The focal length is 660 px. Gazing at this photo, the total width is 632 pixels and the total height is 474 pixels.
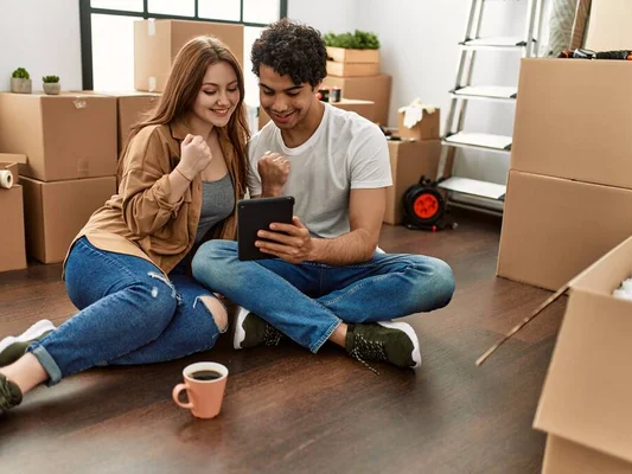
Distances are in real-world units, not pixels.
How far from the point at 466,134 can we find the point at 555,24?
817mm

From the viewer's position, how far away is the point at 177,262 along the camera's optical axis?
1803mm

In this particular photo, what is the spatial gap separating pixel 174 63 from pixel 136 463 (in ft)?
3.30

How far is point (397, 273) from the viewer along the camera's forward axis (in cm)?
181

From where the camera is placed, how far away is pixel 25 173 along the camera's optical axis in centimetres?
264

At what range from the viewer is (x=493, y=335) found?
2040mm

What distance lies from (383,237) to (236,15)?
1594 mm

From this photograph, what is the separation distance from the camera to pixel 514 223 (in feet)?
8.54

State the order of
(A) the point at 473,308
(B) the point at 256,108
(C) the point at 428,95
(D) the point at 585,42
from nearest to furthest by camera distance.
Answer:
(A) the point at 473,308, (D) the point at 585,42, (B) the point at 256,108, (C) the point at 428,95

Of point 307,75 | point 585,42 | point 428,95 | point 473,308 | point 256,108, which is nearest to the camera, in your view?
point 307,75

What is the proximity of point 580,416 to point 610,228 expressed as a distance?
162 centimetres

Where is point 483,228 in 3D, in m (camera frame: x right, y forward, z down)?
(0.89, 3.51, -0.05)

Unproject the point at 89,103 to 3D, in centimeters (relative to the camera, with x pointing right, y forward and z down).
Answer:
(-89, 260, -53)

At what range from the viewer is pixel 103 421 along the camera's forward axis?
1442 mm

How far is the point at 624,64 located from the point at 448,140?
4.58ft

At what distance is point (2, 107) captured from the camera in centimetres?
271

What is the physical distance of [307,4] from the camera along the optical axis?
4043mm

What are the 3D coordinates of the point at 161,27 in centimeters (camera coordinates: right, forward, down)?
(-69, 295, -93)

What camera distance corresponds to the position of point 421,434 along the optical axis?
1450mm

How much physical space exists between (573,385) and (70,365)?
1069mm

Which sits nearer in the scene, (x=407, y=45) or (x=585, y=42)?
(x=585, y=42)

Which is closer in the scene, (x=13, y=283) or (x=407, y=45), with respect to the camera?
(x=13, y=283)

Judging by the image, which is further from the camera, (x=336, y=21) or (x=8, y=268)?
(x=336, y=21)
